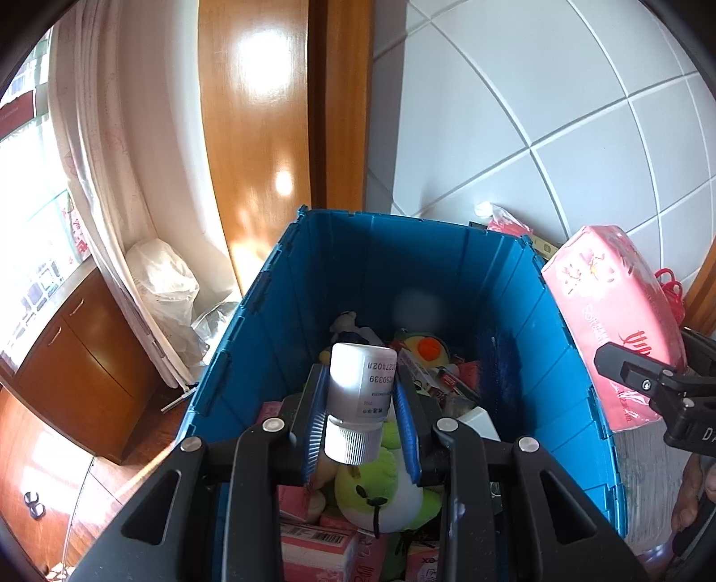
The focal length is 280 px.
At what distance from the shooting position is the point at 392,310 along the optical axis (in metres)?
0.57

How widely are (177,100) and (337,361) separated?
107.3 cm

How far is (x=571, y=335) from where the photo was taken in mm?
262

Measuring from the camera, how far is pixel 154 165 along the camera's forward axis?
2.586ft

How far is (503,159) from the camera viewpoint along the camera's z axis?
0.59 meters

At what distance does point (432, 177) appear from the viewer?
67.9 cm

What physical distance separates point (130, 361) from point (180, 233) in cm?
70.1

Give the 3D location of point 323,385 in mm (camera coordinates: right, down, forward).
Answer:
(-14, 35, 113)

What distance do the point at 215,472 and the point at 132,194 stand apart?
1280 millimetres

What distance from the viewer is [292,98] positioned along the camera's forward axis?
463mm

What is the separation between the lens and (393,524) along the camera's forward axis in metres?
0.21

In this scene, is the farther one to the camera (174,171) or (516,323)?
(174,171)

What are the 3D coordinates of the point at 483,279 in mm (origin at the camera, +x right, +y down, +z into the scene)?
(247, -46, 496)

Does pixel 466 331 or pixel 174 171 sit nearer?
pixel 466 331

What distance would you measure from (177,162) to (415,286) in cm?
96.9

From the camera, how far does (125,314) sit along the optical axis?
88.8 centimetres

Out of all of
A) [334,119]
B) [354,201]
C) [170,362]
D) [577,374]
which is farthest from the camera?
[170,362]
